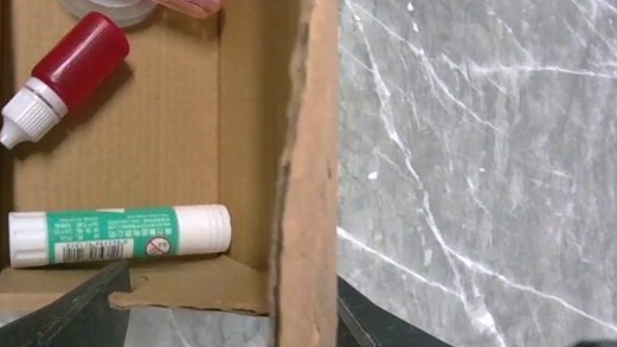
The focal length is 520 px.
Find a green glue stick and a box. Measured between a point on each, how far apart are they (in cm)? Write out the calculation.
Green glue stick: at (56, 237), depth: about 17.8 cm
Box: at (205, 129), depth: about 22.4 cm
Offset across the image: about 6.7 cm
Depth offset = 22.4 - 17.8 = 4.6 cm
Total distance = sqrt(offset across the image^2 + depth offset^2) = sqrt(6.7^2 + 4.6^2) = 8.1 cm
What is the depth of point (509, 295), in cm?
29.5
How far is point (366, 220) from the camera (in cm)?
25.6
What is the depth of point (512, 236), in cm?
29.6
